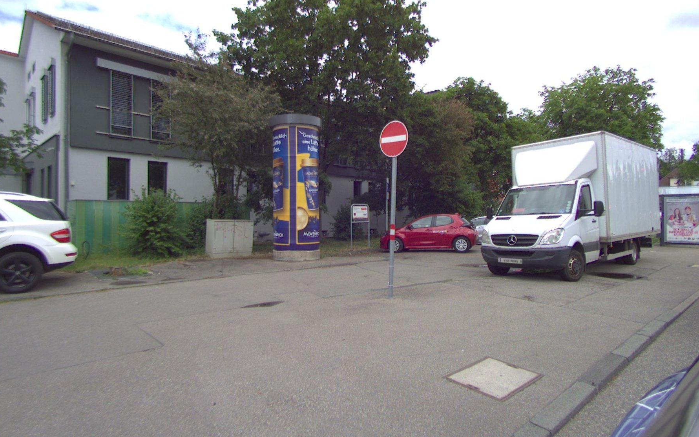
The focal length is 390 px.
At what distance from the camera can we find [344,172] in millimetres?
24320

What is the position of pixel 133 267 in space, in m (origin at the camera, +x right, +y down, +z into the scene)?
(-5.43, 1.18, 9.62)

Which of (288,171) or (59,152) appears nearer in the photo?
(288,171)

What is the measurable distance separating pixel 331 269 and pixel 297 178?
2897 mm

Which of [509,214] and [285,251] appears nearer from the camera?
[509,214]

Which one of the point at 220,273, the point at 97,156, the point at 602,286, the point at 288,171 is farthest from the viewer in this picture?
the point at 97,156

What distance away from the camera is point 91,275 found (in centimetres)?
854

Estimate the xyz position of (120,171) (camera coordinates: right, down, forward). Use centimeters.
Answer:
(-1162, -227, 1932)

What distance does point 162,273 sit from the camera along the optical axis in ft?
30.6

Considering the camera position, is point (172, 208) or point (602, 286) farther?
point (172, 208)

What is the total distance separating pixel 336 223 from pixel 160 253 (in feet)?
33.6

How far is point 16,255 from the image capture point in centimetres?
680

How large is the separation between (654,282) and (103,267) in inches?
496

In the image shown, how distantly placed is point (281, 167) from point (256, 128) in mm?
1852

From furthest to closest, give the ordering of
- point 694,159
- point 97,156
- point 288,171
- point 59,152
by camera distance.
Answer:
point 694,159 → point 97,156 → point 59,152 → point 288,171

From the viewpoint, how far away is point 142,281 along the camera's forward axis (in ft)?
27.4

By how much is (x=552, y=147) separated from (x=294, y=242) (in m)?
7.37

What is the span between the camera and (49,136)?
1512cm

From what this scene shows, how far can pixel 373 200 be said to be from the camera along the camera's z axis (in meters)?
22.0

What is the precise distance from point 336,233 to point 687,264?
534 inches

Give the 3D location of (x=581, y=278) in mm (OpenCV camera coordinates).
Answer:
(5021, 1256, 8663)

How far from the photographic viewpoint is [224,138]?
11.0 metres

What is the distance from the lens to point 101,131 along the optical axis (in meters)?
14.4
